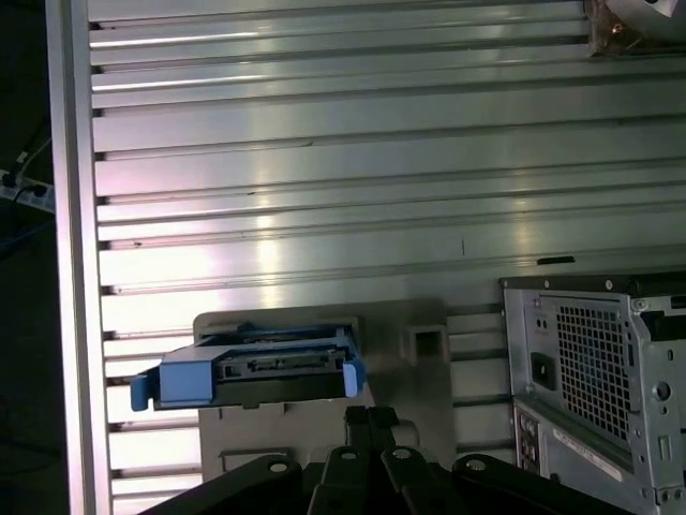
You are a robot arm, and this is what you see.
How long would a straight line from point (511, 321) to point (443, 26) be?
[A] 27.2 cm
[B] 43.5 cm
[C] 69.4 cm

A

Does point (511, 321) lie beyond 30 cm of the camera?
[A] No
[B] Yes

B

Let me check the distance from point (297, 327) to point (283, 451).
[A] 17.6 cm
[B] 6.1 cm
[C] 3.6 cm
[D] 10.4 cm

D

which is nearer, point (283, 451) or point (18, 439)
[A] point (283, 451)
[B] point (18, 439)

A

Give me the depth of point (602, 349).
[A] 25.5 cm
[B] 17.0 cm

A

